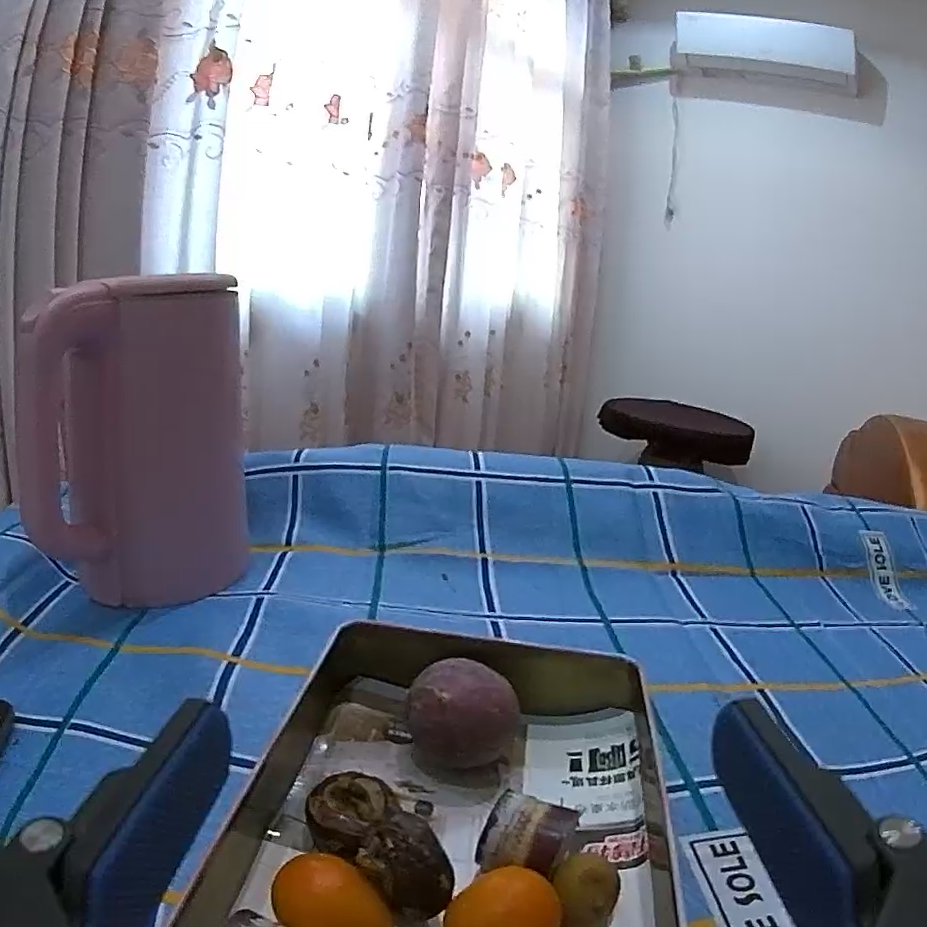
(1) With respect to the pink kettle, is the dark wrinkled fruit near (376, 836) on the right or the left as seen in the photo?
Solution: right
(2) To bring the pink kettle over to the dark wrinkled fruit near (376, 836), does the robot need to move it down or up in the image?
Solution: down
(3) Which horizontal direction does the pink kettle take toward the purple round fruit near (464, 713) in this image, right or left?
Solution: right
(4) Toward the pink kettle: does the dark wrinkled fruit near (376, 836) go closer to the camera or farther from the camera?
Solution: farther
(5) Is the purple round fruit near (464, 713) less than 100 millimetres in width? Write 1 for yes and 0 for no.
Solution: 1
